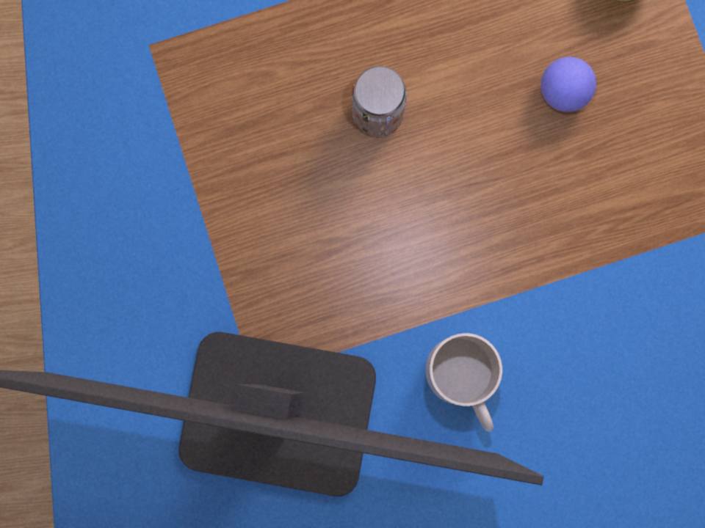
Prompt: distance from camera to the monitor @ 268,412? Answer in feet. Reply in plain English.
Response: 3.6 ft from the camera.

Prompt: How long would a straight line from the mug @ 465,372 to the monitor @ 268,412 be? Answer in feet. Reply in plain English.
Response: I get 1.2 ft.

Prompt: So how far away from us is the mug @ 465,372 in this picture? Answer in feet. Reply in plain English.
Response: Looks like 4.5 ft.

Prompt: Determine the distance from point 342,419 to point 172,443. Answer in feet. Reply in plain English.
Response: Somewhere around 0.7 ft.

Prompt: the depth at the ball @ 568,84? Answer in feet. Reply in plain English.
Response: Close to 4.4 ft.

